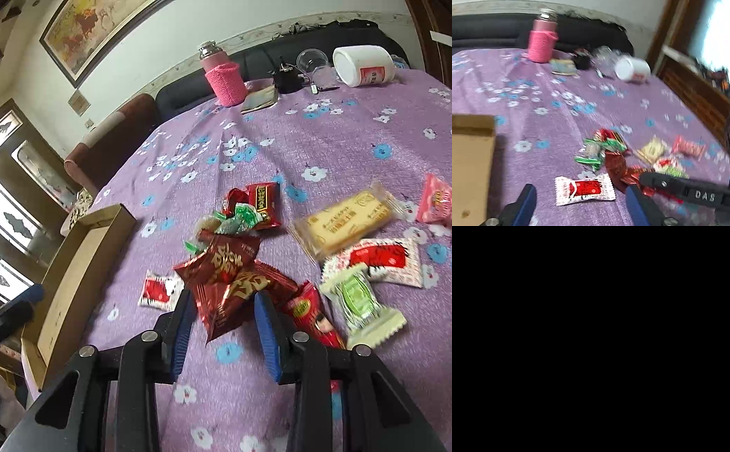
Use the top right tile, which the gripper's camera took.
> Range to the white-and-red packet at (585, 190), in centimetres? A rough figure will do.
22 cm
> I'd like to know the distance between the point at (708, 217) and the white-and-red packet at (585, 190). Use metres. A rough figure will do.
0.24 m
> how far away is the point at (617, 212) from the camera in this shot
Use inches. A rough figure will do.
8 in
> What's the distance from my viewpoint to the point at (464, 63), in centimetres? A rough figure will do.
44 cm
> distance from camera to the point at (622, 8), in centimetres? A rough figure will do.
157 cm
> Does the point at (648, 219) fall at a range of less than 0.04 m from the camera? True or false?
False
